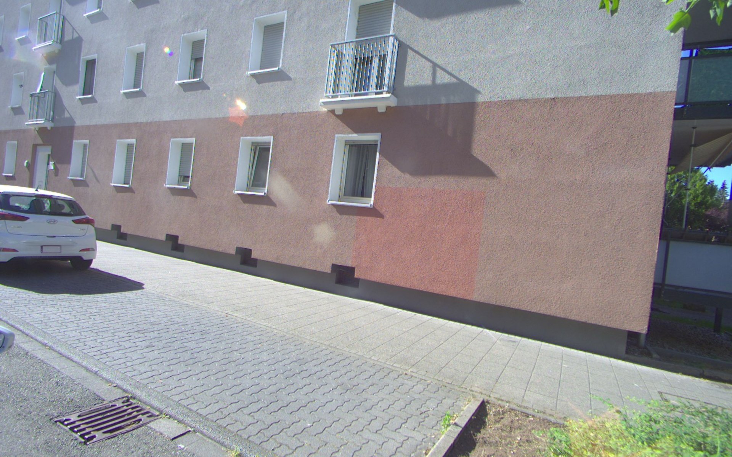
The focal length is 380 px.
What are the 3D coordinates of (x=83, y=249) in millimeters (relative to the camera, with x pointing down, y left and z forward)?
(197, 5385, 7137)

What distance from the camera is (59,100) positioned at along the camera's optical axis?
14.0 m

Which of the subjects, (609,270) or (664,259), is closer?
(609,270)

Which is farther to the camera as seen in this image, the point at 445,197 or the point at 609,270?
the point at 445,197

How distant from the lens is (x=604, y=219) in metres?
5.52

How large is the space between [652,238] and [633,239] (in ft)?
0.71

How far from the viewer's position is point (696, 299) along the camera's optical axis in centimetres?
584

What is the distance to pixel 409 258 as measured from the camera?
6969 mm

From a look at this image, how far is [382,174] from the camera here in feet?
24.0

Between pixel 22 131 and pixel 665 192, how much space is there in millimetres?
21282

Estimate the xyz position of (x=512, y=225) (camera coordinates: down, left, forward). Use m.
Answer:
(-0.21, -2.36, 6.12)

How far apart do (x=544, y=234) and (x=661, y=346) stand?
268cm

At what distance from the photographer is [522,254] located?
19.8ft

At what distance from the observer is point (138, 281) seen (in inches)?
282

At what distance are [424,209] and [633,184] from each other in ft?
10.3

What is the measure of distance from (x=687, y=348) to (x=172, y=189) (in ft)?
39.3

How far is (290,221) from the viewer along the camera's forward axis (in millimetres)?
8378

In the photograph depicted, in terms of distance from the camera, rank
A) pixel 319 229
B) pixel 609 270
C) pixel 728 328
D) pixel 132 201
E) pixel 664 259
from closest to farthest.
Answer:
pixel 609 270
pixel 664 259
pixel 319 229
pixel 728 328
pixel 132 201

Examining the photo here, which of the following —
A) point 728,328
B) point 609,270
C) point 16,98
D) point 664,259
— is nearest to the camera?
point 609,270

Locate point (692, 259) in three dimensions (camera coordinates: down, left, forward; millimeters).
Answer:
(314, -5082, 5876)

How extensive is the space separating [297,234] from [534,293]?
4.87 m

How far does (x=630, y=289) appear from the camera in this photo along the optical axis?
17.5ft
